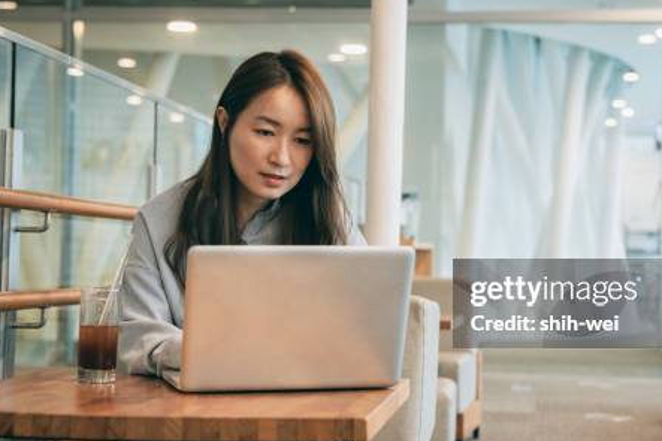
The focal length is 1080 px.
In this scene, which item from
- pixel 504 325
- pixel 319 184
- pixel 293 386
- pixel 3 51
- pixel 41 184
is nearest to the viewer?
pixel 293 386

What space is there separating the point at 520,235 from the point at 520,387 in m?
1.18

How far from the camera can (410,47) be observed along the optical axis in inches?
287

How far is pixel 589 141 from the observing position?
24.4ft

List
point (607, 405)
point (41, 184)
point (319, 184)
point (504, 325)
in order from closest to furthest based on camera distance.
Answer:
point (319, 184)
point (41, 184)
point (607, 405)
point (504, 325)

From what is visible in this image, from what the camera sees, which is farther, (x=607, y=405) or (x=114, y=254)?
(x=607, y=405)

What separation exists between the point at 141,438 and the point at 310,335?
292mm

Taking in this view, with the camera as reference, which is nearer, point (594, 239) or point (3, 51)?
point (3, 51)

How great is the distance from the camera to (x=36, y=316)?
3472mm

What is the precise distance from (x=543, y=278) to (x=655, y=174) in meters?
1.03

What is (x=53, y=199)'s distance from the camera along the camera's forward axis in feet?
9.91

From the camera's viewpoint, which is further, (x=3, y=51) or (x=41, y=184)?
(x=41, y=184)

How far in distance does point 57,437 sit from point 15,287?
6.43ft

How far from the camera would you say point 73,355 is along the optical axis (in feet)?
13.9

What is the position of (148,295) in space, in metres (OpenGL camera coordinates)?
(-0.30, -0.12, -1.78)

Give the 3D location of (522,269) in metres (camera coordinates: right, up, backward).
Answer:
(1.28, -0.33, -7.19)

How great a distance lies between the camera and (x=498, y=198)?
739cm

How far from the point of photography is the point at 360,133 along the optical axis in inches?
283

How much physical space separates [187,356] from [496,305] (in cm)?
595

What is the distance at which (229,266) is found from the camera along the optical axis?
1.45m

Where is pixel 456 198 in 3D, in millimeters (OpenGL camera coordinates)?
(856, 153, -7320)

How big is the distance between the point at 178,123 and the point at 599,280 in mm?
3455

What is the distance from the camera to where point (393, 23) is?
459 centimetres
